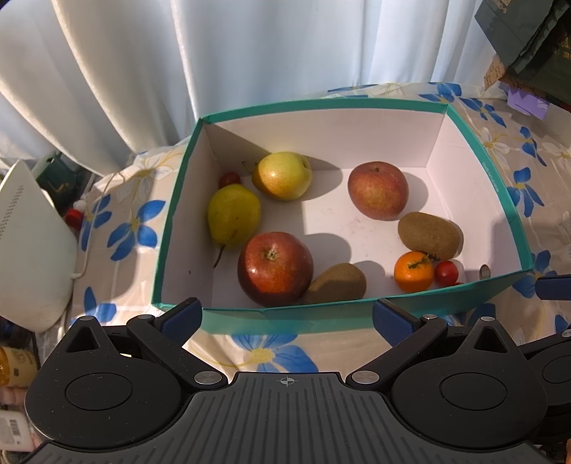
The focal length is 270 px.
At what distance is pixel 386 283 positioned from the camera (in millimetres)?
258

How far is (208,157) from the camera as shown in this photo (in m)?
0.287

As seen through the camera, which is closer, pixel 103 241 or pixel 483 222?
pixel 483 222

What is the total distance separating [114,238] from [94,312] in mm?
112

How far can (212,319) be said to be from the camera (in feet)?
0.592

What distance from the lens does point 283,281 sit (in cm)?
22.0

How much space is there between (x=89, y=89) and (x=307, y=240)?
0.406m

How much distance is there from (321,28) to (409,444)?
1.603 ft

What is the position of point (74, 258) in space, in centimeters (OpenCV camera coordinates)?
(-32.9, 3.5, 31.8)

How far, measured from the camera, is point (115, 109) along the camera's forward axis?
31.1 centimetres

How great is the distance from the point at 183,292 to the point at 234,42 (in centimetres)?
35.3

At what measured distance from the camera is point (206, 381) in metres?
0.057

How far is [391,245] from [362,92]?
0.301m

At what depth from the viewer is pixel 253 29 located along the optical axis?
31.0 centimetres

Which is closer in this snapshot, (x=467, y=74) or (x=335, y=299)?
(x=335, y=299)

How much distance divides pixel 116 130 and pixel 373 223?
0.414 m

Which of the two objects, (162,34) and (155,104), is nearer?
(162,34)

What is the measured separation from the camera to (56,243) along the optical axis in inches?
11.26

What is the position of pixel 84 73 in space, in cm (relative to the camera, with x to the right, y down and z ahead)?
(-27.7, -22.3, 23.4)

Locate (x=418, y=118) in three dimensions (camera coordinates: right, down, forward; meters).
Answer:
(0.151, -0.133, 0.256)

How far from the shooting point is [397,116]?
0.258 metres

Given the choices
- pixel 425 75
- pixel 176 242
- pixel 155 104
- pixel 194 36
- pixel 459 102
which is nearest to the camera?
pixel 176 242

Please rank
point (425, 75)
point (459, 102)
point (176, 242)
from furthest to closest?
1. point (425, 75)
2. point (459, 102)
3. point (176, 242)
